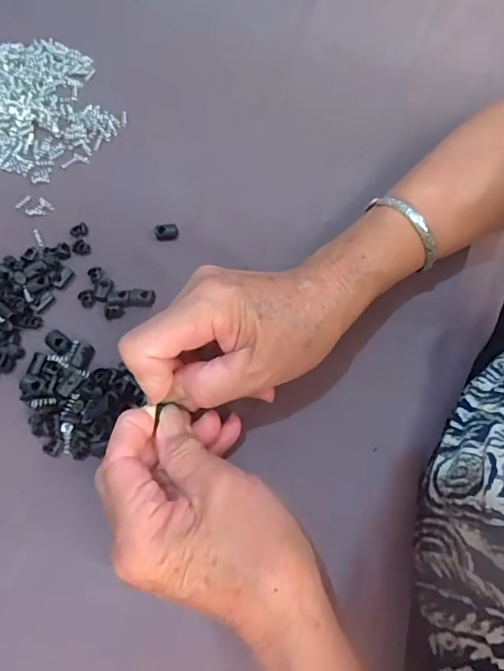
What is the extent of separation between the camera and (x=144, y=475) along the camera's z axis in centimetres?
25.7

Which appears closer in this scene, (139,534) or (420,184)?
(139,534)

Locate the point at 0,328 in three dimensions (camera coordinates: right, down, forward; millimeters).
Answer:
(-162, -9, 346)

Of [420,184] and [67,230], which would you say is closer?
[420,184]

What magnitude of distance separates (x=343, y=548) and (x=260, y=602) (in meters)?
0.072

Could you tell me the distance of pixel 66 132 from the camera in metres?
0.400

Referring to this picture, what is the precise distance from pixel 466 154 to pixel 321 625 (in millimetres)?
261

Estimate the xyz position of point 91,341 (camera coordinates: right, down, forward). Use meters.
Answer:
(-0.102, 0.000, 0.341)

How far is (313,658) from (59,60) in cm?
46.9

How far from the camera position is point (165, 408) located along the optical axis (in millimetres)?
283

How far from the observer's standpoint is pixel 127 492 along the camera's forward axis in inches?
9.82

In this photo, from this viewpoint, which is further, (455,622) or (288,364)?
(455,622)

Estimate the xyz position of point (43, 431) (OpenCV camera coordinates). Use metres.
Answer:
(-0.121, 0.052, 0.322)

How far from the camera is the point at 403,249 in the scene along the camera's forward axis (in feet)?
0.908

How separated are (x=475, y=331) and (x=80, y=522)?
0.915 ft

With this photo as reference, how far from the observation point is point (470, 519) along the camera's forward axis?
0.926ft

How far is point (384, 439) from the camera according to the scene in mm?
300

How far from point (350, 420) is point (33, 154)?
31.9cm

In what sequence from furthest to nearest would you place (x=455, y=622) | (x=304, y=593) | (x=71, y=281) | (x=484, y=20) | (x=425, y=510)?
(x=484, y=20) → (x=71, y=281) → (x=425, y=510) → (x=455, y=622) → (x=304, y=593)

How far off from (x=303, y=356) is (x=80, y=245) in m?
0.195

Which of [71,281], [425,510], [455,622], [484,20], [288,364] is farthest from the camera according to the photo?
[484,20]

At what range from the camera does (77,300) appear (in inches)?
13.82

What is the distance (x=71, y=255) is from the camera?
14.20 inches
